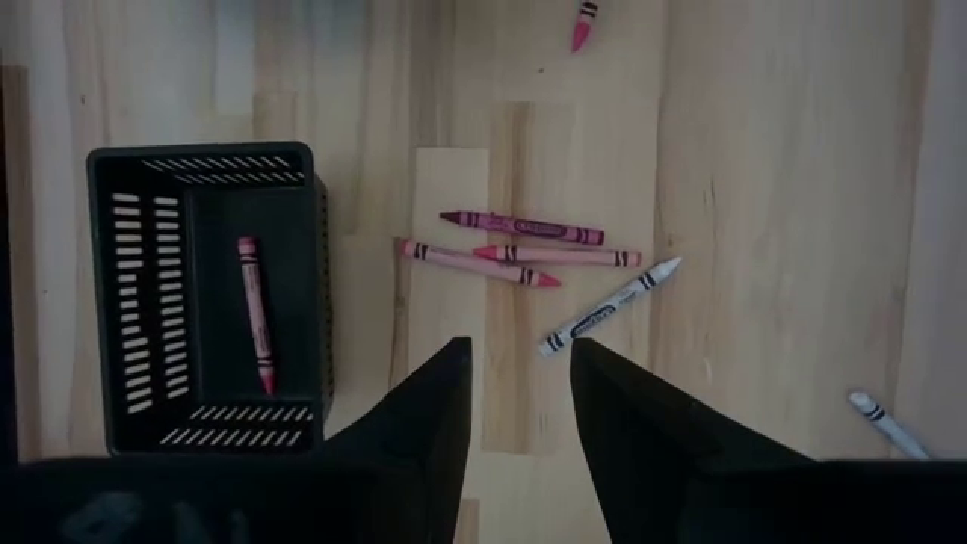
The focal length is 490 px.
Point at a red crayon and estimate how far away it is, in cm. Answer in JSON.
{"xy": [247, 242], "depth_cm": 27.7}
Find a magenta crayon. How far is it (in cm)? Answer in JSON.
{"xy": [488, 221], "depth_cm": 27.1}
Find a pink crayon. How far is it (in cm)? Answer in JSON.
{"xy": [508, 254], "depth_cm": 27.1}
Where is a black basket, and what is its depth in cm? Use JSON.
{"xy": [183, 197], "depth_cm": 28.2}
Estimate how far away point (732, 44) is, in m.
0.26
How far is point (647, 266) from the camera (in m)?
0.27
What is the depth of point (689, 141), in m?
0.27
